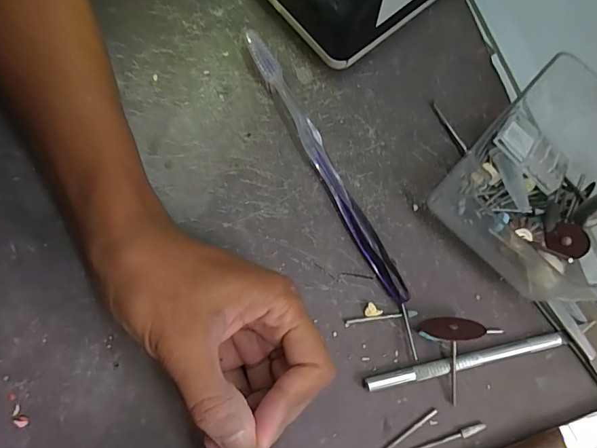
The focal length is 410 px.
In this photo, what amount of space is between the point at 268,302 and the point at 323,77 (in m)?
0.155

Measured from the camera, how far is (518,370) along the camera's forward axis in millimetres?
242

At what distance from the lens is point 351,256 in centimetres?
25.2

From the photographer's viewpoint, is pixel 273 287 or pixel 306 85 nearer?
pixel 273 287

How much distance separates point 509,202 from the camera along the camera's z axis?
0.786ft

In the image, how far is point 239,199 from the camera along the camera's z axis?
0.845 ft

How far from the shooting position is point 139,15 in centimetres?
27.9

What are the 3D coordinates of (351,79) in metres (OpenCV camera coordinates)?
(0.035, -0.095, 0.270)

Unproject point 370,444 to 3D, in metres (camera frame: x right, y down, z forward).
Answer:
(0.040, 0.124, 0.233)

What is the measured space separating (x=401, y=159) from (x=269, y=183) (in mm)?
85

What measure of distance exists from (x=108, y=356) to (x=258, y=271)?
4.29 inches

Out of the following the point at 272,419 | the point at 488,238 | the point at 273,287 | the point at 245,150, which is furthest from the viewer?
the point at 245,150

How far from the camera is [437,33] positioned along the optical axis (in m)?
0.275

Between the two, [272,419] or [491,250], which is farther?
[491,250]

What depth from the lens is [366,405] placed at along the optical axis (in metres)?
0.236

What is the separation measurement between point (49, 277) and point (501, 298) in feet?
0.889

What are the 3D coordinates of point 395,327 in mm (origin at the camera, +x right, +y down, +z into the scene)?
(58, 61, 245)

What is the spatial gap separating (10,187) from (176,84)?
0.120 meters

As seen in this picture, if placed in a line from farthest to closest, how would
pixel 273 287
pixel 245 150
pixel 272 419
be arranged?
pixel 245 150, pixel 273 287, pixel 272 419

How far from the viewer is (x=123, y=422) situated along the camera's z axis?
23.4cm

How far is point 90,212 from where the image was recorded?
0.643ft

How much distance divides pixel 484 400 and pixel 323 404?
0.306 feet

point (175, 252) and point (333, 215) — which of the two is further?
point (333, 215)
